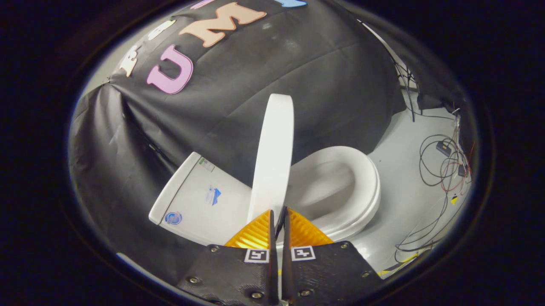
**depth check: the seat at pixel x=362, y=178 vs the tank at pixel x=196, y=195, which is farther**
tank

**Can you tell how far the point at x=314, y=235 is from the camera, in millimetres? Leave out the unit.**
89

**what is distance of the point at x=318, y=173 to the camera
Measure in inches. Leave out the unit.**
18.7

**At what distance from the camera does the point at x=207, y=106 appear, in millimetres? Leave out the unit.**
620

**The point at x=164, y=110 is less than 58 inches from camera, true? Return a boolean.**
True

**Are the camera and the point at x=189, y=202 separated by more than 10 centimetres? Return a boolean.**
True

